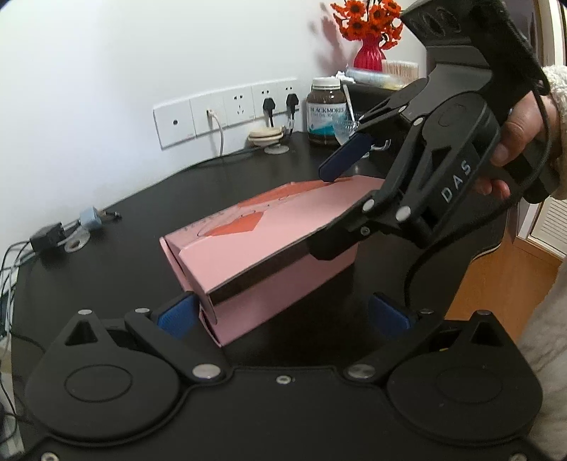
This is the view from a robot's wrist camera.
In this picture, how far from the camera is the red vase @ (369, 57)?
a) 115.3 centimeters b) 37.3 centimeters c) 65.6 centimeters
c
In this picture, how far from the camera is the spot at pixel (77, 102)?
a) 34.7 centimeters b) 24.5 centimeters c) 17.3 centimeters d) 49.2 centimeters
a
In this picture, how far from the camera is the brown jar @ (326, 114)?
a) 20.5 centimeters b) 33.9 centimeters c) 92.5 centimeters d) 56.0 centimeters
d
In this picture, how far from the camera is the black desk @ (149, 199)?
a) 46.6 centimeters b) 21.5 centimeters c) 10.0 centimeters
a
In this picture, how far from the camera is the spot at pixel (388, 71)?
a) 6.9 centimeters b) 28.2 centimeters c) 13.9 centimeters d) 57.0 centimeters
d
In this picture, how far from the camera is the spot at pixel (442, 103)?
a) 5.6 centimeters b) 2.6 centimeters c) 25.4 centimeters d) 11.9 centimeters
d
